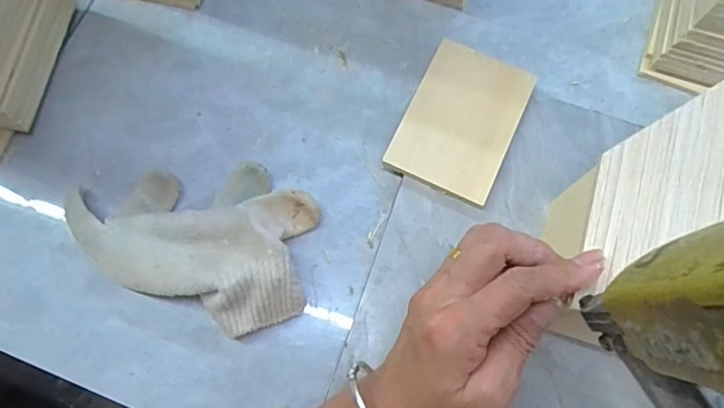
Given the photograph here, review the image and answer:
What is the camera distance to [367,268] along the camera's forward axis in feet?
1.114

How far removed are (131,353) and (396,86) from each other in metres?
0.256

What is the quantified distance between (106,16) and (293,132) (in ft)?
0.579

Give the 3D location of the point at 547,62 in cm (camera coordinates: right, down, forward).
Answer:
(14.1, -10.8, 39.2)

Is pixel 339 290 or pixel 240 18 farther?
pixel 240 18

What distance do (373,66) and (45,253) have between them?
0.856 ft

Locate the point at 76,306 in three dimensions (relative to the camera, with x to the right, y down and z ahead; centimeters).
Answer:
(-18.2, 6.6, 33.0)

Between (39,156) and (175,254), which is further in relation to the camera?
(39,156)

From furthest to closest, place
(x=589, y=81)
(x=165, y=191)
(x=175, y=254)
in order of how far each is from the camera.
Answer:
1. (x=589, y=81)
2. (x=165, y=191)
3. (x=175, y=254)

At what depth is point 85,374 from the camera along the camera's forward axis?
1.052 feet

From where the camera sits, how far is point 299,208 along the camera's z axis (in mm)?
348

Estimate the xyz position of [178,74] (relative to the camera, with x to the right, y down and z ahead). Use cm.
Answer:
(-13.6, -9.6, 38.2)

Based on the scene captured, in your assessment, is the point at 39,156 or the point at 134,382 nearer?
the point at 134,382

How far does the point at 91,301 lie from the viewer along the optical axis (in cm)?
33.2

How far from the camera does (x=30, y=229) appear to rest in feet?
1.133

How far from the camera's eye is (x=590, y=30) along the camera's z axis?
40.2 cm

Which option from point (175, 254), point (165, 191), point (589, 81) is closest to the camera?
point (175, 254)

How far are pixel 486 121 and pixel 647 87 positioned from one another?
13.7 centimetres

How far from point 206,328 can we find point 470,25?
0.961ft

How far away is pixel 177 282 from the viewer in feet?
1.015

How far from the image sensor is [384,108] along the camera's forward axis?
14.89 inches

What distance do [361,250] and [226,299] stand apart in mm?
92

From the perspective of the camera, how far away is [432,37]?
0.397 metres
